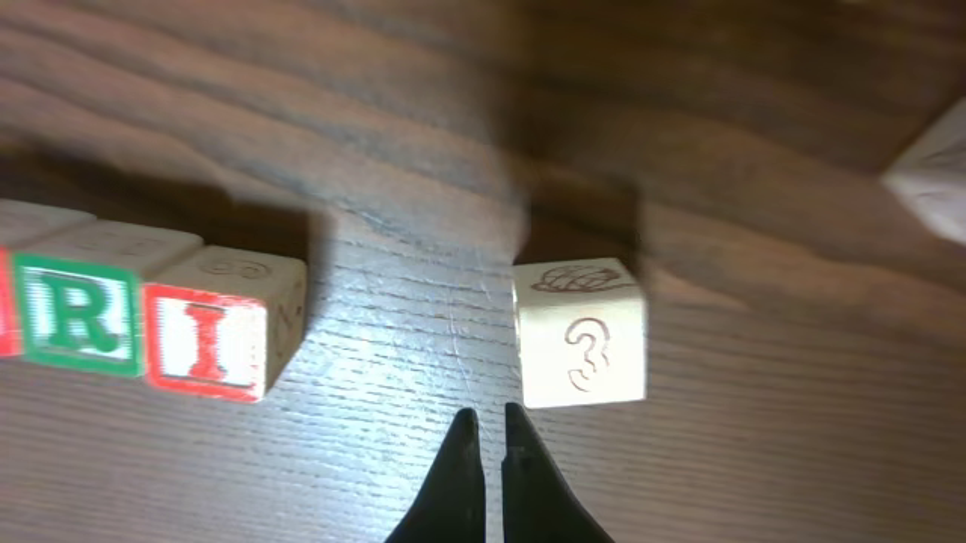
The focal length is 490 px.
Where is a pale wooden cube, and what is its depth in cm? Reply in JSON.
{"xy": [578, 296], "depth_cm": 11.9}
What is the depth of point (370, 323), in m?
0.151
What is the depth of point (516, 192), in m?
0.138
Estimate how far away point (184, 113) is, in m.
0.131
